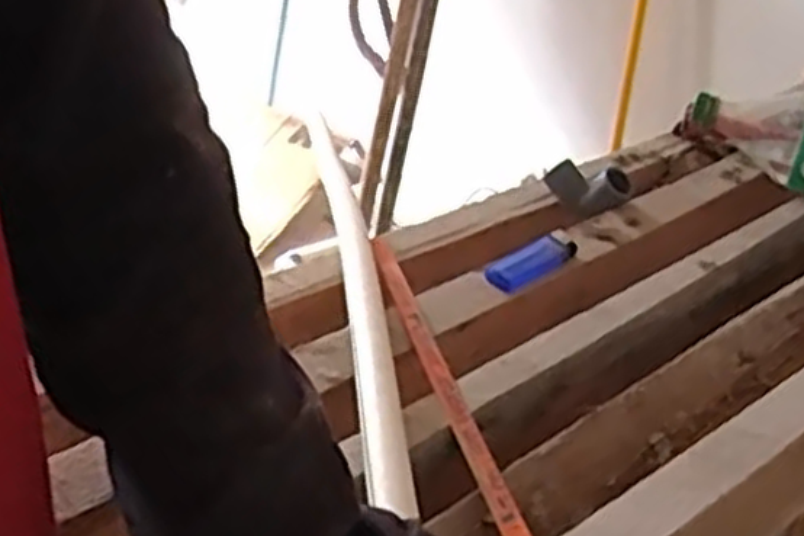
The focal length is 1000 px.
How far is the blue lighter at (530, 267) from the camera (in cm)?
68.9
